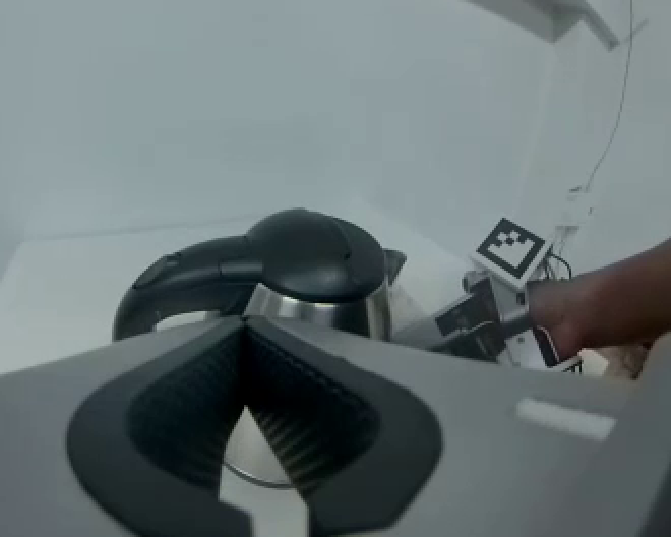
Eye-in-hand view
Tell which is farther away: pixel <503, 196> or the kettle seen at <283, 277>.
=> It's pixel <503, 196>.
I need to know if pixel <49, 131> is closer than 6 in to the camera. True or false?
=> False.
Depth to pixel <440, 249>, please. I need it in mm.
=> It's roughly 643 mm from the lens.
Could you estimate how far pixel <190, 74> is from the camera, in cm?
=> 38.7 cm or so.
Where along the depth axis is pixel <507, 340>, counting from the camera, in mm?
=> 299 mm.
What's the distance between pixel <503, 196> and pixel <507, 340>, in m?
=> 1.142 m
